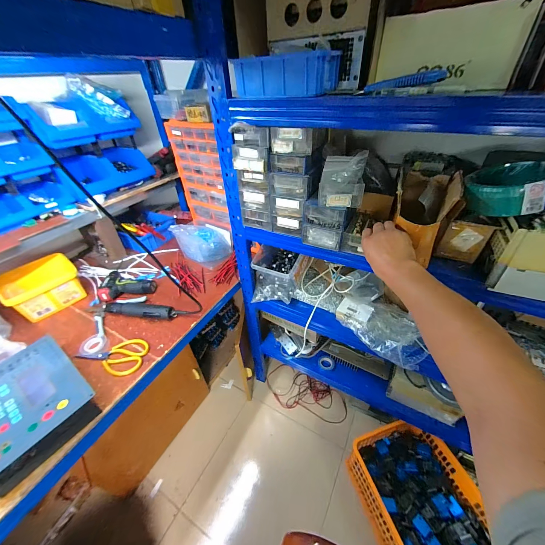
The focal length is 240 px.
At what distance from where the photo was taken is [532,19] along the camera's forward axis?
35.4 centimetres

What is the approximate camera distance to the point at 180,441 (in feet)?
3.507

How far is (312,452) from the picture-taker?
105.8cm

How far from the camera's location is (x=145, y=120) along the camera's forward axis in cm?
101.5

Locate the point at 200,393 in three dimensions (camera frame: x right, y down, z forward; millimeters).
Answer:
(-341, 573, 1157)

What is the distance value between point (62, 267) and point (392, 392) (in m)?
1.200

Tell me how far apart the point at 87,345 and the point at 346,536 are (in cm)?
109.7

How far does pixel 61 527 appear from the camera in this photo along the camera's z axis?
2.778 feet

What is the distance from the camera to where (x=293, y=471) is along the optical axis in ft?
3.353

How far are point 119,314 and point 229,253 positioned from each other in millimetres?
426

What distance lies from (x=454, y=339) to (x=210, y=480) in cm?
113.0

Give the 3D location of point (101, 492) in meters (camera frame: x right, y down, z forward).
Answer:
(-0.657, 0.843, 0.938)

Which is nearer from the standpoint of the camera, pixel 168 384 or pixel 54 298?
pixel 54 298

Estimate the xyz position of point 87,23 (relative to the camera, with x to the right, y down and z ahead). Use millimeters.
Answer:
(-333, -449, 441)

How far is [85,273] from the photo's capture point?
2.945 feet

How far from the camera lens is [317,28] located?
48.8cm

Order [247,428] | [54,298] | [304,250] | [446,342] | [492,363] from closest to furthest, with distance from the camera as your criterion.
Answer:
[492,363] < [446,342] < [304,250] < [54,298] < [247,428]

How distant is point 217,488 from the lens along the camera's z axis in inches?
38.23

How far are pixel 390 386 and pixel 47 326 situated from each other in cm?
113.2

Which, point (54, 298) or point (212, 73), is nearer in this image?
point (212, 73)

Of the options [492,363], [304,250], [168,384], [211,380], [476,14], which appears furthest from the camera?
[211,380]

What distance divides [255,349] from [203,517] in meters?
0.621

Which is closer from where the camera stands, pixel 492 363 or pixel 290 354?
pixel 492 363
